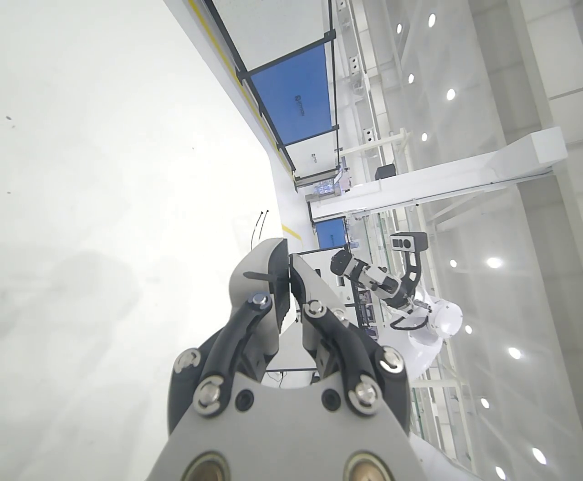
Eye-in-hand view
What's the straight distance from the surface at x=293, y=175 over to the surface at x=463, y=350?
a: 2.71 meters
b: 7.50 meters
c: 12.48 meters
d: 4.51 meters
=> d
Tell me the distance from the viewpoint to the surface at x=391, y=50.
a: 4.05 meters
b: 8.37 meters
c: 17.30 meters
=> a
Along the viewing direction, how far away is the surface at x=207, y=266?
a: 0.59 meters
b: 0.30 meters
=> b
How far off is the surface at x=375, y=428 from the surface at x=473, y=61?
a: 3.37 meters
b: 4.84 meters
c: 6.96 meters
=> b
